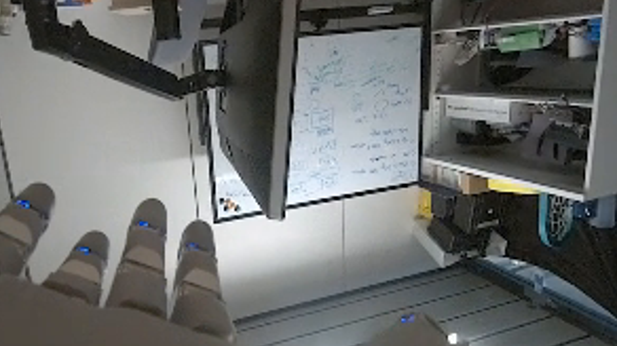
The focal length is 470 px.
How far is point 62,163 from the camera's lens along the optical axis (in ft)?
6.891

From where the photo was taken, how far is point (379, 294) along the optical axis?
302.2 centimetres

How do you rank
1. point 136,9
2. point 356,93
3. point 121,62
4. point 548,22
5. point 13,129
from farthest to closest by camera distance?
point 356,93, point 548,22, point 13,129, point 136,9, point 121,62

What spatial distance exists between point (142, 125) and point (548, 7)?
6.672 feet

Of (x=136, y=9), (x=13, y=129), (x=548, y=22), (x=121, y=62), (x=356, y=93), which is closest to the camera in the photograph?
(x=121, y=62)

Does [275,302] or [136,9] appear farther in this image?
[275,302]

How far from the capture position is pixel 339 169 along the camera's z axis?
2626 millimetres

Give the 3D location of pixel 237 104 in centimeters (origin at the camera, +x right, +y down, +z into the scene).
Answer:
(-13.4, -11.4, 84.3)

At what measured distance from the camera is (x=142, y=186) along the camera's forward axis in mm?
2304

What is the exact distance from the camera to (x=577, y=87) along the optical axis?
2.280 m

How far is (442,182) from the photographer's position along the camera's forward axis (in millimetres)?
2875

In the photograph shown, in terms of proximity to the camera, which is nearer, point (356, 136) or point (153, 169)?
point (153, 169)

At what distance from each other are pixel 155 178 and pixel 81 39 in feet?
5.467

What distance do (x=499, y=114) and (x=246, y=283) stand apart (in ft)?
5.141

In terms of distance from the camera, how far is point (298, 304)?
112.58 inches

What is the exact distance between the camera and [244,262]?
265.2 centimetres

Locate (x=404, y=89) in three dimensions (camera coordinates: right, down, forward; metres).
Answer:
(0.500, -0.420, 2.724)

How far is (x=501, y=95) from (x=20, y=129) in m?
2.315

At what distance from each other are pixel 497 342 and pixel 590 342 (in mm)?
444

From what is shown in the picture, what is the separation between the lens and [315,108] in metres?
2.502

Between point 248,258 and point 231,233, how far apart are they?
0.608ft

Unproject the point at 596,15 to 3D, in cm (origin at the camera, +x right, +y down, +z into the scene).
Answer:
(107.9, -55.4, 204.4)
